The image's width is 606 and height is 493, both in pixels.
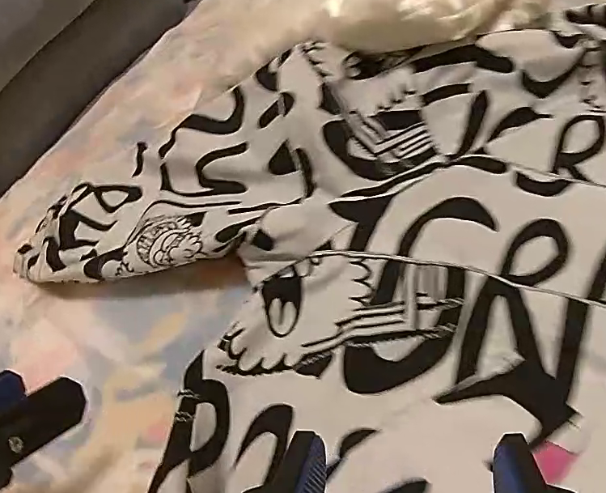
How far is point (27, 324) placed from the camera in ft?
1.647

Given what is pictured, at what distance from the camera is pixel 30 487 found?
33.5 cm

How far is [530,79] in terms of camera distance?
41.7 centimetres

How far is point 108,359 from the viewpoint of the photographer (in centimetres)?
39.8

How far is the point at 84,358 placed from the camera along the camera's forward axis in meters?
0.413

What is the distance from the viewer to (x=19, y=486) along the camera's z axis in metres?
0.340

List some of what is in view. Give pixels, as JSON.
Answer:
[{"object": "small pink tag", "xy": [557, 462]}]
